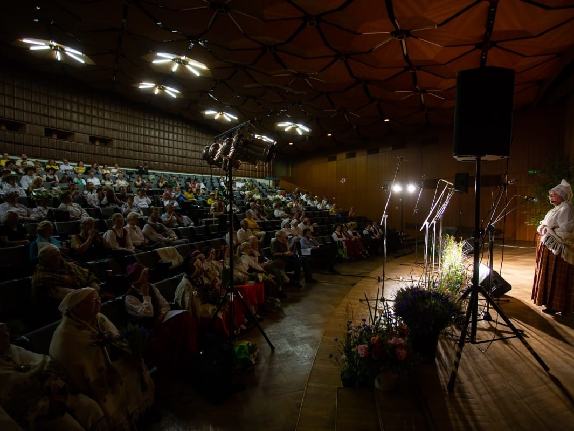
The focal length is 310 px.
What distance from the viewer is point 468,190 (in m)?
11.0

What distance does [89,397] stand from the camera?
163 cm

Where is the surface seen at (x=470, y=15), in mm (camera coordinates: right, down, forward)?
(3047, -3322, 5014)

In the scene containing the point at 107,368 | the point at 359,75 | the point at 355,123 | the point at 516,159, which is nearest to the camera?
the point at 107,368

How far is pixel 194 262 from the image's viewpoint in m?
3.18

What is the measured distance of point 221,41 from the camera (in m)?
6.70

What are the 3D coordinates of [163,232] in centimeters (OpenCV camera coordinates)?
(-198, 28, 495)

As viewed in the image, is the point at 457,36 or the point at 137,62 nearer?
the point at 457,36

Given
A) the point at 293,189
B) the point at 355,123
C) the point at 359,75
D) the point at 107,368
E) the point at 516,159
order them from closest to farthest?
the point at 107,368 → the point at 359,75 → the point at 516,159 → the point at 355,123 → the point at 293,189

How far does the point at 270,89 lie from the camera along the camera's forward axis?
31.1ft

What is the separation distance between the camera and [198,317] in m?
2.91

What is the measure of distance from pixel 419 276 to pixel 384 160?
976 centimetres

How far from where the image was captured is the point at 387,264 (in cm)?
646

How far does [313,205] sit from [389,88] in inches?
229

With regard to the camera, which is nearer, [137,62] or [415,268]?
[415,268]

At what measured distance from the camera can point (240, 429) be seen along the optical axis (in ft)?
6.14

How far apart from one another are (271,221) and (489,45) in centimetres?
600

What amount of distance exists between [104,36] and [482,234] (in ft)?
27.5

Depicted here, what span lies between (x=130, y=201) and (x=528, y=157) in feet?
37.0

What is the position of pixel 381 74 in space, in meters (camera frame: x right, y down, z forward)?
(2.39, -3.56, 7.64)

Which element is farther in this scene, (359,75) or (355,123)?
(355,123)

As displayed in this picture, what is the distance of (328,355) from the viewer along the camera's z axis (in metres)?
2.49

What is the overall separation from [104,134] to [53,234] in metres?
8.90
